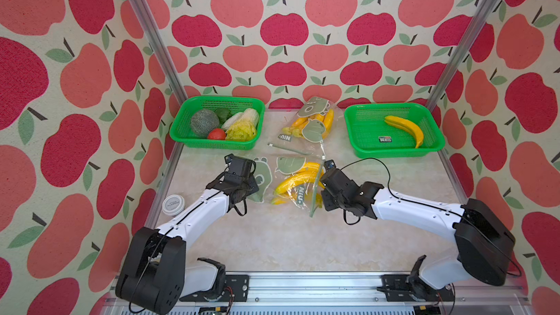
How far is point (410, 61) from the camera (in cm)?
107.0
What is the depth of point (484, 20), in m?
0.89
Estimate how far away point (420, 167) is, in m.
1.04
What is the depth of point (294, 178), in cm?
84.5
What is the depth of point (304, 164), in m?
0.87
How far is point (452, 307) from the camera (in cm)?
70.4
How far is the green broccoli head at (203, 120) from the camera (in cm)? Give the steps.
Actual size ~ 10.5 cm
Edge pixels: (194, 112), (212, 129)
Size in pixels = sqrt((212 - 194)**2 + (129 - 112)**2) = 25 px
Focal length ~ 250 px
Distance = focal length * actual size / size in pixels = 250 * 10.5 / 25 = 105.0 cm
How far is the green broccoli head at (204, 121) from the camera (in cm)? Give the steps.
Actual size ~ 11.4 cm
Edge pixels: (194, 131), (214, 111)
Size in pixels = sqrt((214 - 194)**2 + (131 - 111)**2) = 28 px
Distance = focal length * actual size / size in pixels = 250 * 11.4 / 28 = 101.8 cm
